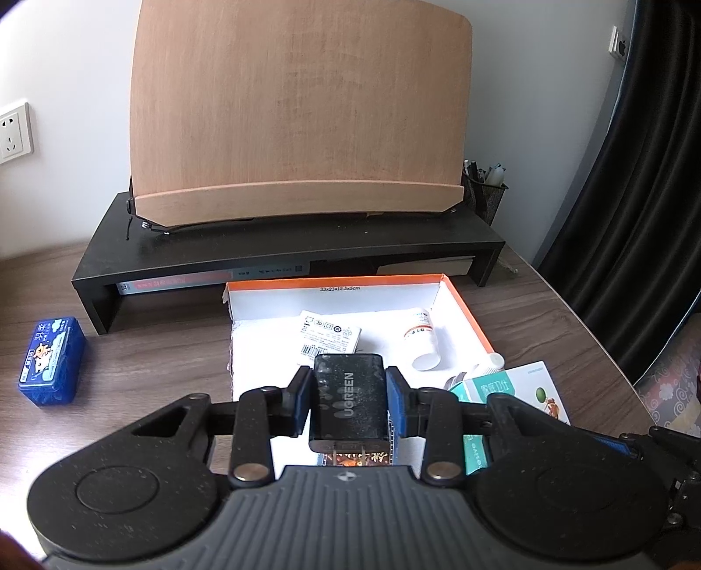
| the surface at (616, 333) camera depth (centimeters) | 61.4 |
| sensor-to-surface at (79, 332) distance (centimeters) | 25.3 |
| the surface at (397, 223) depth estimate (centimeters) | 36.1 |
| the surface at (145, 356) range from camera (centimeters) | 27.1 |
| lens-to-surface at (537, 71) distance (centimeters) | 43.1 |
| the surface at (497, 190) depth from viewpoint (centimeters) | 48.8 |
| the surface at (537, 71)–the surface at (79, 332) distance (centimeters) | 81.7 |
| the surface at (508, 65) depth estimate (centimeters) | 41.5 |
